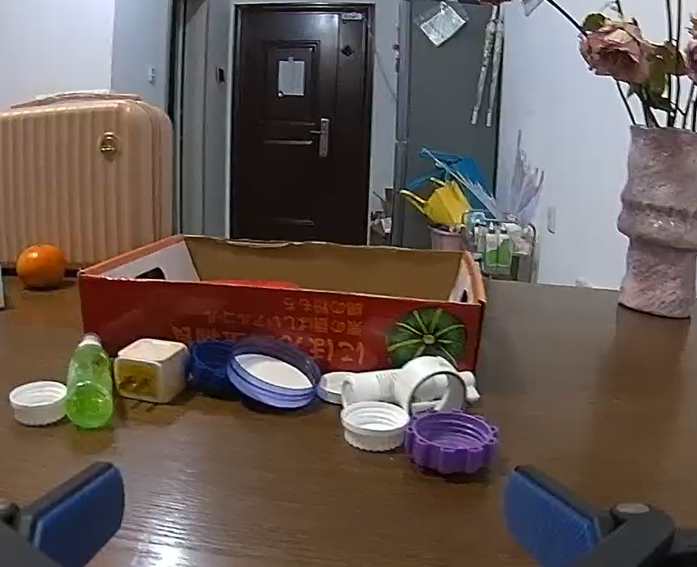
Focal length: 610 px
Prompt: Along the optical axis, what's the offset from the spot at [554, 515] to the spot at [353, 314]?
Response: around 33.0 cm

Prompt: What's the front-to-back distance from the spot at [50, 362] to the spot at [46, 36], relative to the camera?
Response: around 227.2 cm

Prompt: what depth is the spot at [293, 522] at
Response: around 28.1 cm

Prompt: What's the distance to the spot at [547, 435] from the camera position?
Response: around 38.4 cm

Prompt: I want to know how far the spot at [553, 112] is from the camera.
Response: around 210.6 cm

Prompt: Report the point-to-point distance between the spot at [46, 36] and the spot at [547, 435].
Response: around 324.0 cm

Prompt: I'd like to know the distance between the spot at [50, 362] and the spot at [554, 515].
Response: around 45.7 cm

